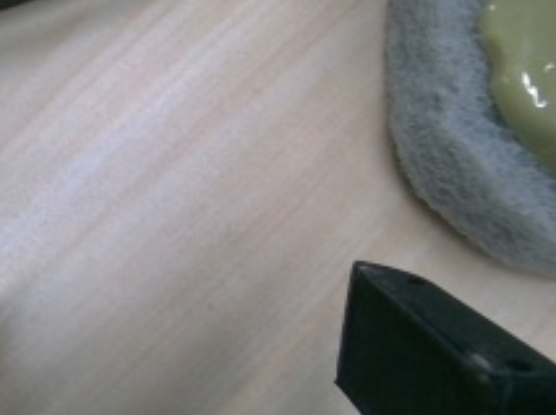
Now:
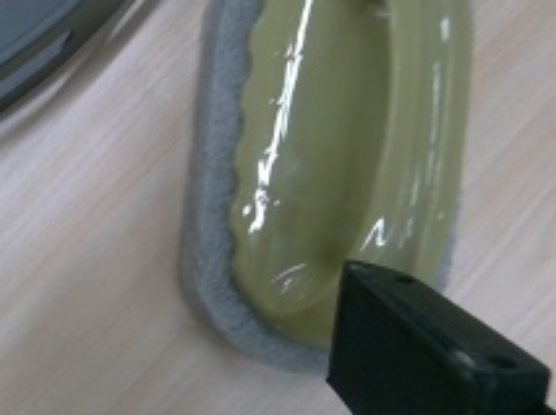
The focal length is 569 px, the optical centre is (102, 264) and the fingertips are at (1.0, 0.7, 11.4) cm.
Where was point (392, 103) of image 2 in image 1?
out of view
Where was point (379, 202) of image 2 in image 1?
out of view
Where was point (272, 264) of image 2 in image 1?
out of view
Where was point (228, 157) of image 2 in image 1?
out of view
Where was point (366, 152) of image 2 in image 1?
out of view
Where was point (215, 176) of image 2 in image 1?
out of view
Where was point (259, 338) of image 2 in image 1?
[541, 193]
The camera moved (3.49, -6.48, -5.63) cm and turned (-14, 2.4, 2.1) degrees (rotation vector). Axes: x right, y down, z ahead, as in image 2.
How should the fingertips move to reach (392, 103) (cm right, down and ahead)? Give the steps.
Same point in image 1: out of view, so can't triangulate
Depth ≈ 13.4 cm
Right of the camera = (x − centre x) × depth ÷ focal length = (392 − 102) × 13.4 ÷ 569 = 6.8 cm
Down from the camera = (y − centre y) × depth ÷ focal length = (103 − 264) × 13.4 ÷ 569 = -3.8 cm
Offset = (right, down, depth) − fingertips = (6.8, -3.8, 13.4) − (1.0, 0.7, 11.4) = (5.8, -4.5, 2.0) cm
Is that point where the fingertips would close? no
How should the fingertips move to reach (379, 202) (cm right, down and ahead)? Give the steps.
Same point in image 1: out of view, so can't triangulate
Depth ≈ 13.7 cm
Right of the camera = (x − centre x) × depth ÷ focal length = (379 − 102) × 13.7 ÷ 569 = 6.7 cm
Down from the camera = (y − centre y) × depth ÷ focal length = (202 − 264) × 13.7 ÷ 569 = -1.5 cm
Offset = (right, down, depth) − fingertips = (6.7, -1.5, 13.7) − (1.0, 0.7, 11.4) = (5.7, -2.2, 2.3) cm
Is that point where the fingertips would close? no
